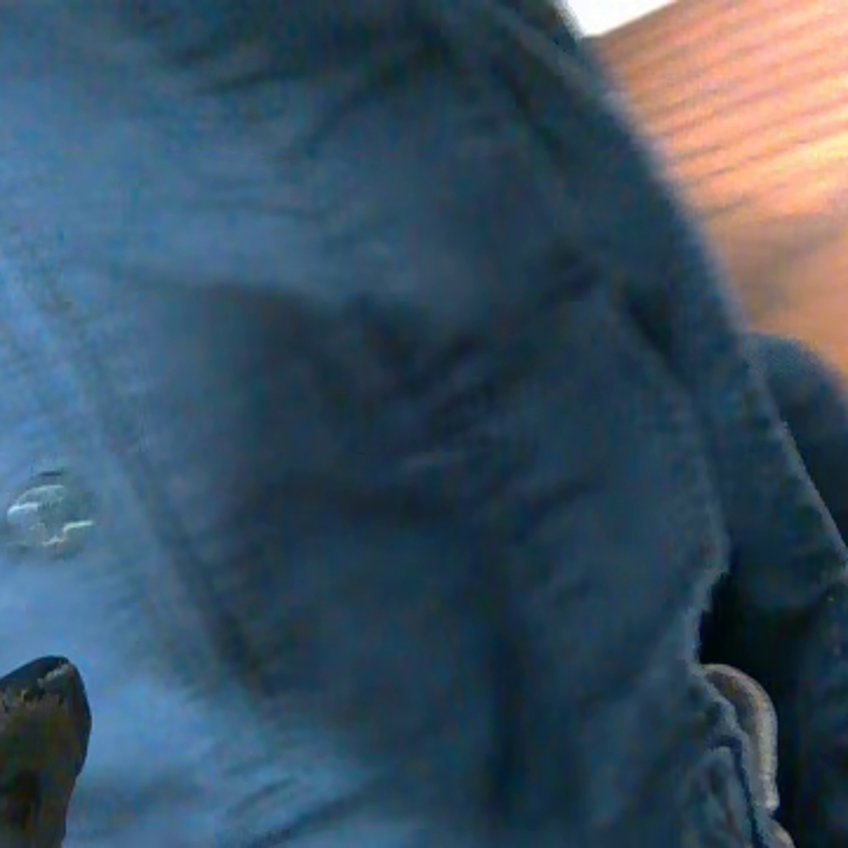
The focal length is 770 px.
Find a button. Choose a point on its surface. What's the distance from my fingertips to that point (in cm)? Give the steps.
Where the fingertips would meet: pixel (438, 697), depth ≈ 9.5 cm
Button: pixel (50, 519), depth ≈ 14.2 cm
Forward = object depth − fingertip depth = 14.2 − 9.5 = 4.7 cm
Right of the fingertips ≈ -7.3 cm
Down from the fingertips ≈ -1.6 cm
Straight-line distance = √(forward² + right² + down²) = √(4.7² + (-7.3)² + (-1.6)²) = 8.8 cm
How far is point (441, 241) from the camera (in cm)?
12.7
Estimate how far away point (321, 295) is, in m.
0.132
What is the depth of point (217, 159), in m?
0.138
